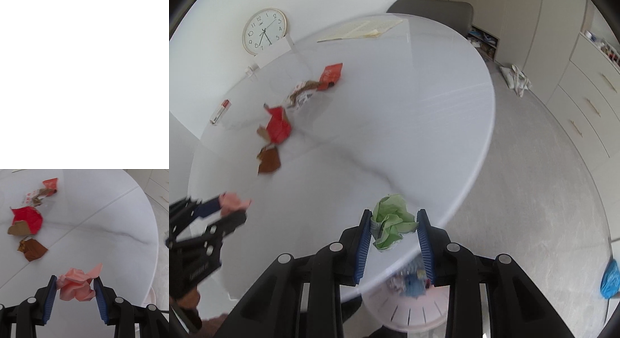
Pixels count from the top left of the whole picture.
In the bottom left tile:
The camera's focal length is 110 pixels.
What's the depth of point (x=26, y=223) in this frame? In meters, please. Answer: 0.211 meters
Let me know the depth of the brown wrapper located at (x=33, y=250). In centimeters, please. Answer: 22.4 centimeters
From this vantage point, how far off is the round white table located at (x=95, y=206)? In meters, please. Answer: 0.300 meters
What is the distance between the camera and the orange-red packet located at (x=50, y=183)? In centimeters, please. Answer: 30.6 centimeters
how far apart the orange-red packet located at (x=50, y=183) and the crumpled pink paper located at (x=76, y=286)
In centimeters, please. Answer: 34.6 centimeters
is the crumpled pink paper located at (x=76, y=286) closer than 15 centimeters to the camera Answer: yes
